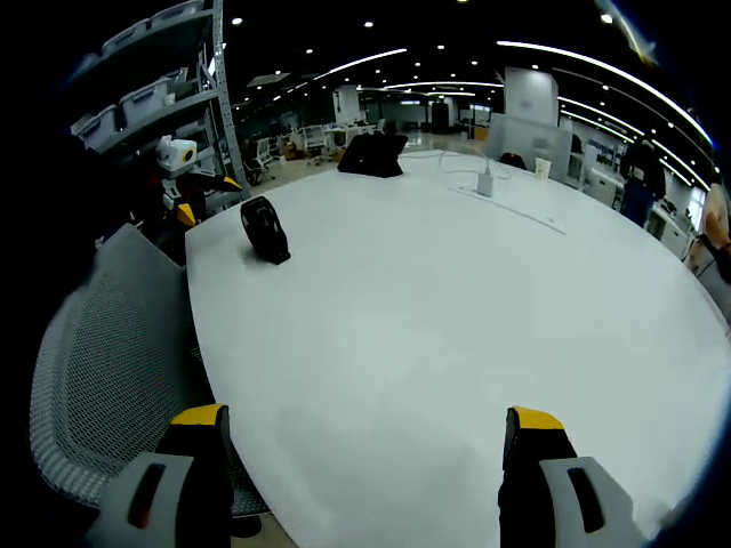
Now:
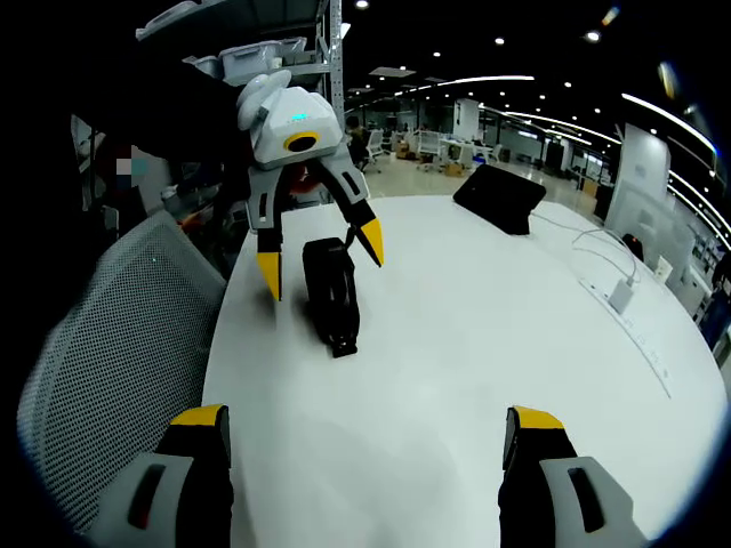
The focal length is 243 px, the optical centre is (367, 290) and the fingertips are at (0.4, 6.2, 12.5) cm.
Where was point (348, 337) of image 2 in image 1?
[283, 250]
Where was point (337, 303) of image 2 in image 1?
[270, 228]
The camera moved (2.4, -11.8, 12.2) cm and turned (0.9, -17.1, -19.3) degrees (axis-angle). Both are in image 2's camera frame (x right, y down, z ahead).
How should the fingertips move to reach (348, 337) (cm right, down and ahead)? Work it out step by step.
In image 1: (283, 250)
Lens distortion: too large to triangulate
Estimated depth ≈ 22.7 cm
Right of the camera = (x − centre x) × depth ÷ focal length = (348 − 367) × 22.7 ÷ 243 = -1.8 cm
Down from the camera = (y − centre y) × depth ÷ focal length = (337 − 290) × 22.7 ÷ 243 = 4.4 cm
From the fingertips = (right, down, depth) − fingertips = (-1.8, 4.4, 22.7) − (0.4, 6.2, 12.5) = (-2.2, -1.8, 10.2) cm
Between the fingers? no
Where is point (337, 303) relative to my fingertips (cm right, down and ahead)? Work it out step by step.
In image 1: (270, 228)
Lens distortion: too large to triangulate
Estimated depth ≈ 21.9 cm
Right of the camera = (x − centre x) × depth ÷ focal length = (337 − 367) × 21.9 ÷ 243 = -2.7 cm
Down from the camera = (y − centre y) × depth ÷ focal length = (303 − 290) × 21.9 ÷ 243 = 1.2 cm
From the fingertips = (right, down, depth) − fingertips = (-2.7, 1.2, 21.9) − (0.4, 6.2, 12.5) = (-3.1, -5.0, 9.4) cm
Between the fingers? no
